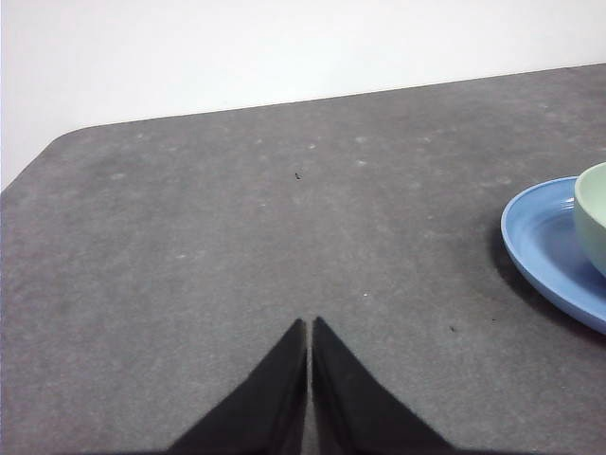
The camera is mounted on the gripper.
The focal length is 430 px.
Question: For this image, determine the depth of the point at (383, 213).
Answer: 15.6 in

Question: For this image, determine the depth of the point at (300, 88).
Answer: 27.0 in

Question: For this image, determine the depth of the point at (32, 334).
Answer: 11.7 in

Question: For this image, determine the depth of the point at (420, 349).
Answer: 10.3 in

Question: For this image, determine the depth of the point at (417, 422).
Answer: 2.9 in

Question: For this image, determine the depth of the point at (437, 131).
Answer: 21.7 in

